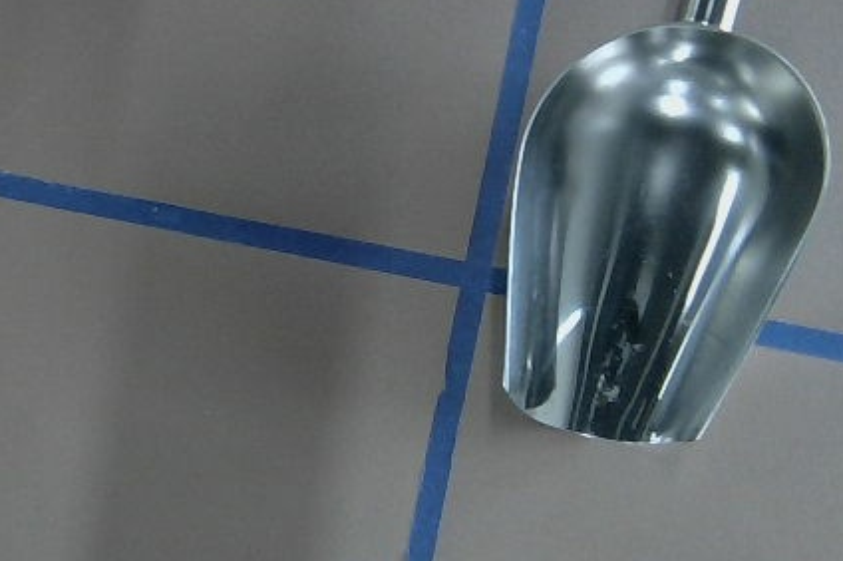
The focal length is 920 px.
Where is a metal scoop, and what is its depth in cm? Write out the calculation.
Position in the image: (663, 233)
Edge pixels: (590, 53), (825, 150)
Span in pixels = √((825 - 590)² + (150 - 53)²) = 254 px
Physical span ≈ 8.0 cm
Distance = focal length · physical span / span in pixels = 920 · 8.0 / 254 = 29.0 cm
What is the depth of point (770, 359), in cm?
33.5
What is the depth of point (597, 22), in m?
0.345
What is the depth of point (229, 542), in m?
0.352
